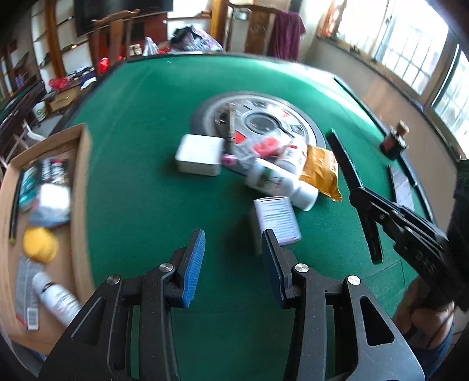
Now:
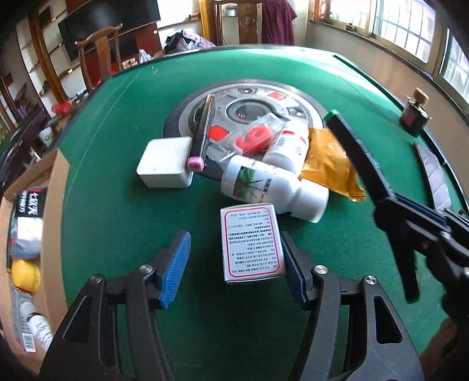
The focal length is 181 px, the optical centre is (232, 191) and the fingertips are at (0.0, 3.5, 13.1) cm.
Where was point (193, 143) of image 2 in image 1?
[226, 143]
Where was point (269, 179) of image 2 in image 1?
[282, 177]
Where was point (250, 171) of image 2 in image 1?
[270, 171]
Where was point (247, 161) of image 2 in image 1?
[268, 163]
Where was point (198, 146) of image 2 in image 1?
[230, 146]
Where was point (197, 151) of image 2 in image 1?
[230, 150]
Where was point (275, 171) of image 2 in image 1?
[286, 173]
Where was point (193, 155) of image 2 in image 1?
[227, 153]
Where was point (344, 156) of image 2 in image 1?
[331, 168]
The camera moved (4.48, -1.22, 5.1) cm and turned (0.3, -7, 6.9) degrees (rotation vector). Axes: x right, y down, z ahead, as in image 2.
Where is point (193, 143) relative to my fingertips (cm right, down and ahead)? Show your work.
Same point in image 1: (226, 143)
Lens distortion: small
Corrected for the turn = (226, 143) rotated by (-0.3, 7, -6.9) degrees = (242, 144)
Disparity in x = 242 - 193 = 49 px
Pixels from centre = 242 - 232 = 10 px
Depth = (focal length · move right - pixels from centre · move ahead) / disparity = (181 · 4.48 - 10 · 5.1) / 49 = (810.88 - 51) / 49 = 759.88 / 49 = 15.5 cm
Right of the camera ≈ -3.4 cm
Down from the camera ≈ -4.3 cm
Offset = (right, down, depth) - fingertips = (-3.4, -4.3, 15.5) - (0.0, 3.5, 13.1) = (-3.4, -7.8, 2.4) cm
Would the fingertips close on that exact spot? no
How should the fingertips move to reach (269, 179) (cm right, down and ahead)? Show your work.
Same point in image 1: (282, 177)
Lens distortion: small
Corrected for the turn = (282, 177) rotated by (-0.3, 7, -6.9) degrees = (305, 170)
Disparity in x = 305 - 269 = 36 px
Pixels from centre = 305 - 232 = 73 px
Depth = (focal length · move right - pixels from centre · move ahead) / disparity = (181 · 4.48 - 73 · 5.1) / 36 = (810.88 - 372.3) / 36 = 438.58 / 36 = 12.2 cm
Right of the camera = (x - centre x) · depth / focal length = (269 - 232) · 12.2 / 181 = 2.5 cm
Down from the camera = (y - centre y) · depth / focal length = (179 - 191) · 12.2 / 181 = -0.8 cm
Offset = (right, down, depth) - fingertips = (2.5, -0.8, 12.2) - (0.0, 3.5, 13.1) = (2.5, -4.3, -0.9) cm
Would the fingertips close on that exact spot? no
